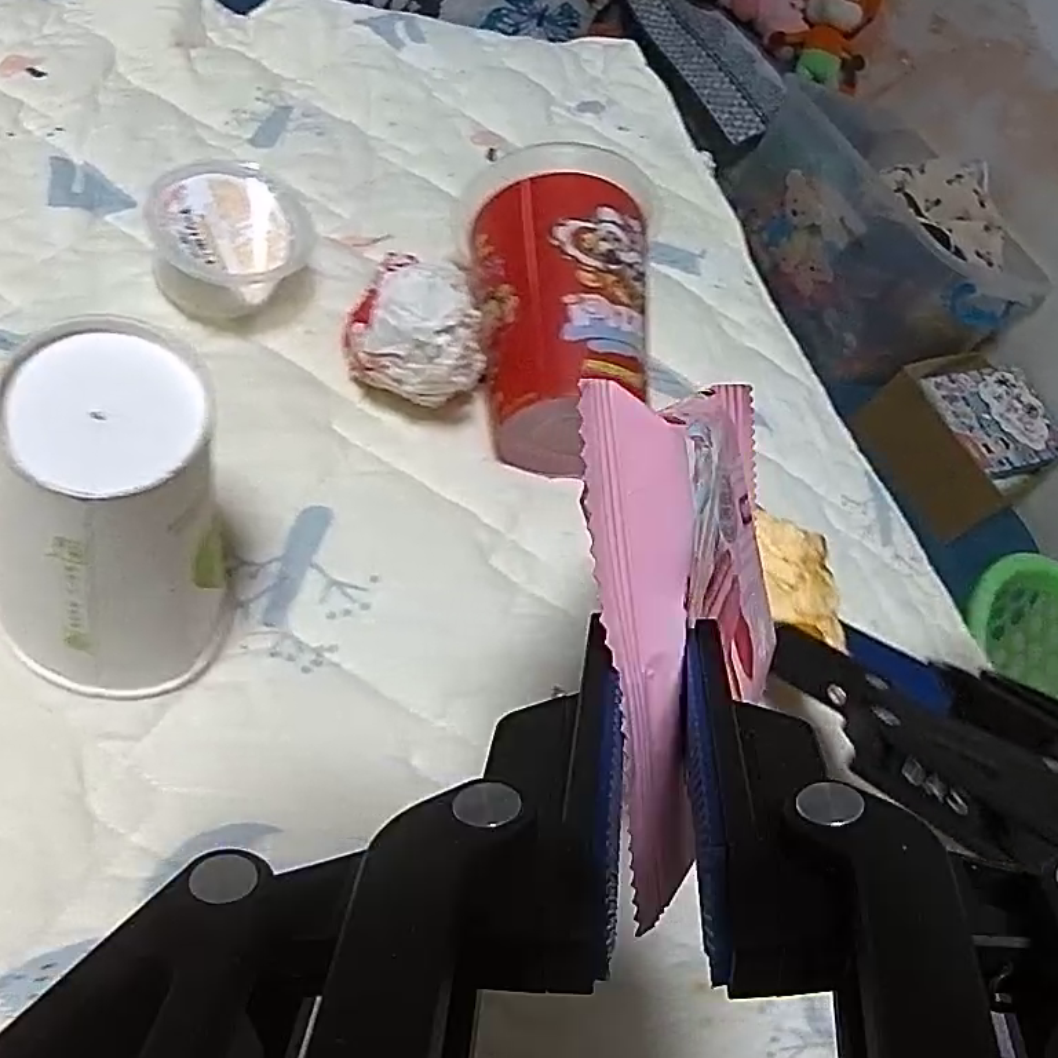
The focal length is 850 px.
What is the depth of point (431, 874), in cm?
6.5
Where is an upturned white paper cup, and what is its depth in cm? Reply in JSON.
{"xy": [102, 507], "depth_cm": 14.4}
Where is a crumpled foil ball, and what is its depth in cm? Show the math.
Location: (419, 335)
Endpoints: (393, 398), (450, 263)
Apparent size = sqrt((450 - 393)^2 + (398 - 263)^2) = 147 px
Actual size: about 5.1 cm
Distance from the camera = focal length * actual size / apparent size = 850 * 5.1 / 147 = 29.5 cm
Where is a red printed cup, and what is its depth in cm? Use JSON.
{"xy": [564, 307], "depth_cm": 30.0}
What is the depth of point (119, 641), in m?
0.175
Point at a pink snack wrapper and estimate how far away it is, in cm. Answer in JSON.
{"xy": [653, 583], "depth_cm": 10.9}
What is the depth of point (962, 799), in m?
0.189
